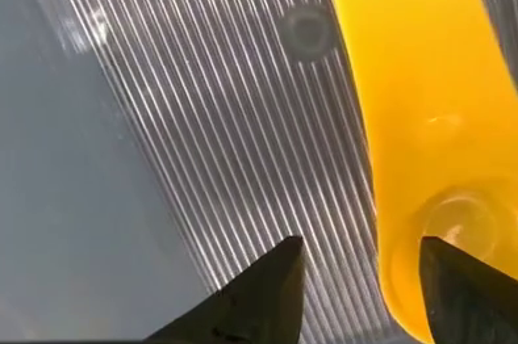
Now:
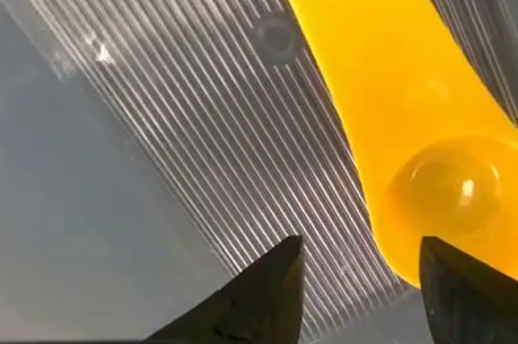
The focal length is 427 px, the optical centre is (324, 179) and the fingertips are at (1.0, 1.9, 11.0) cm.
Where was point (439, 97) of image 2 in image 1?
[480, 130]
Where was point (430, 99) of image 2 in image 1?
[469, 130]
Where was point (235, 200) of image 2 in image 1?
[229, 209]
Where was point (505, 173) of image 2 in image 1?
out of view
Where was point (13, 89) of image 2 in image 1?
[6, 51]
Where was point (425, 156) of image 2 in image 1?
[452, 192]
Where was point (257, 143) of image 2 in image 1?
[263, 146]
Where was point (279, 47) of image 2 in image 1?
[308, 43]
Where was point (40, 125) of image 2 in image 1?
[28, 94]
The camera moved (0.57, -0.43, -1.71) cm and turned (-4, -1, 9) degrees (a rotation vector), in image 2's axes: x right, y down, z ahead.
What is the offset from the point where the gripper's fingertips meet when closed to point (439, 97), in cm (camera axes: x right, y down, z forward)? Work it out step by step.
Same point in image 1: (480, 130)
Lens distortion: small
Corrected for the turn = (480, 130) rotated by (4, 1, -9) degrees = (478, 74)
Disparity in x = 478 - 439 = 39 px
Pixels from centre = 478 - 324 = 154 px
Depth = (focal length · move right - pixels from centre · move ahead) / disparity = (427 · 0.57 - 154 · (-1.71)) / 39 = (243.39 - (-263.34)) / 39 = 506.73 / 39 = 13.0 cm
Right of the camera = (x - centre x) · depth / focal length = (439 - 324) · 13.0 / 427 = 3.5 cm
Down from the camera = (y - centre y) · depth / focal length = (97 - 179) · 13.0 / 427 = -2.5 cm
Offset = (right, down, depth) - fingertips = (3.5, -2.5, 13.0) - (1.0, 1.9, 11.0) = (2.5, -4.4, 2.0) cm
Would closing now pinch that exact spot? no
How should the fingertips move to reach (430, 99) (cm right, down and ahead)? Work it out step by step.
Same point in image 1: (469, 130)
Lens distortion: small
Corrected for the turn = (469, 130) rotated by (4, 1, -9) degrees = (467, 76)
Disparity in x = 467 - 430 = 37 px
Pixels from centre = 467 - 324 = 143 px
Depth = (focal length · move right - pixels from centre · move ahead) / disparity = (427 · 0.57 - 143 · (-1.71)) / 37 = (243.39 - (-244.53)) / 37 = 487.92 / 37 = 13.2 cm
Right of the camera = (x - centre x) · depth / focal length = (430 - 324) · 13.2 / 427 = 3.3 cm
Down from the camera = (y - centre y) · depth / focal length = (99 - 179) · 13.2 / 427 = -2.5 cm
Offset = (right, down, depth) - fingertips = (3.3, -2.5, 13.2) - (1.0, 1.9, 11.0) = (2.3, -4.4, 2.2) cm
Would closing now pinch that exact spot? no
